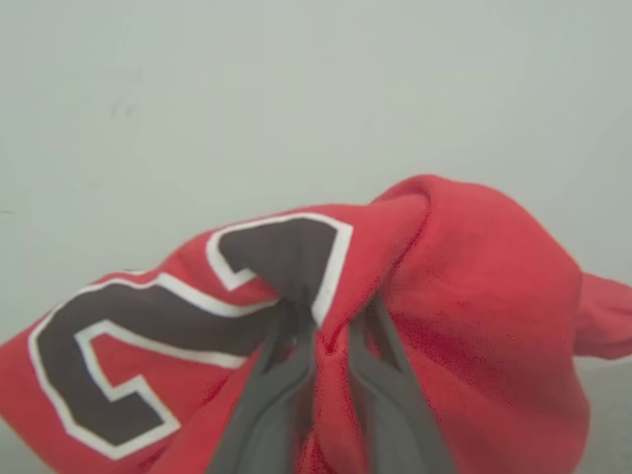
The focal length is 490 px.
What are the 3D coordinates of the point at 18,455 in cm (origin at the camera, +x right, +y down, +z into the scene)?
(-22.9, 16.8, 37.7)

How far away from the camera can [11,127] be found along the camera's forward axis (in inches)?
17.36

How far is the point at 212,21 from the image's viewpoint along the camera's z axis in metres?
0.45

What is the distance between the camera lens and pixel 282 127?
1.643ft

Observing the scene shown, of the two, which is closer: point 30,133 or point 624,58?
point 30,133

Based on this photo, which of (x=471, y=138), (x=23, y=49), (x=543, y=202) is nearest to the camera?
(x=23, y=49)

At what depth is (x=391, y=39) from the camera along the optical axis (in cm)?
49.8

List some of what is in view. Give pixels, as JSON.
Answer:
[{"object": "garment", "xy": [495, 337]}]

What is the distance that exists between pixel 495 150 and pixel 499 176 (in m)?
0.03

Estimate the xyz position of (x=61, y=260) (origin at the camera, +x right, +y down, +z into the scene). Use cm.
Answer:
(-24.9, 2.3, 49.2)

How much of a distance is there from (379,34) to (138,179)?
0.28 metres

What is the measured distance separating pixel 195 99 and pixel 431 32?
0.813 feet

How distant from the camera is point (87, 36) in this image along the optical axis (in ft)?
1.42

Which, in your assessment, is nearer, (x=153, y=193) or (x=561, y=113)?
(x=153, y=193)

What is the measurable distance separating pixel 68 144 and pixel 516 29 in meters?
0.47

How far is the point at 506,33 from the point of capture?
527mm

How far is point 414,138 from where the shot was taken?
1.782ft

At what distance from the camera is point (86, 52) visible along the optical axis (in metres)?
0.43
